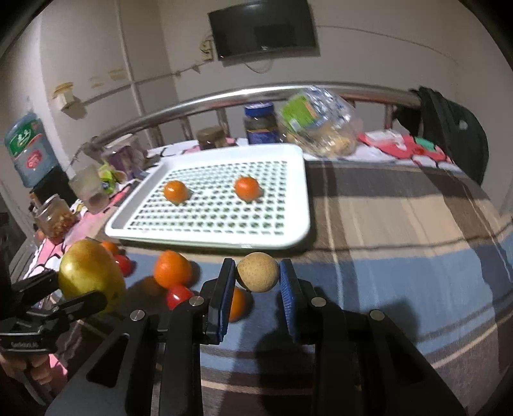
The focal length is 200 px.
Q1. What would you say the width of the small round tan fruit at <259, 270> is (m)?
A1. 0.024 m.

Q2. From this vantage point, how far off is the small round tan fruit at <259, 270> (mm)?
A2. 111 mm.

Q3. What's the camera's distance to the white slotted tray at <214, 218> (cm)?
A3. 28.1 cm.

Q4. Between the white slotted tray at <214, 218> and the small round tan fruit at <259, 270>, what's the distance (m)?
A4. 0.183 m.

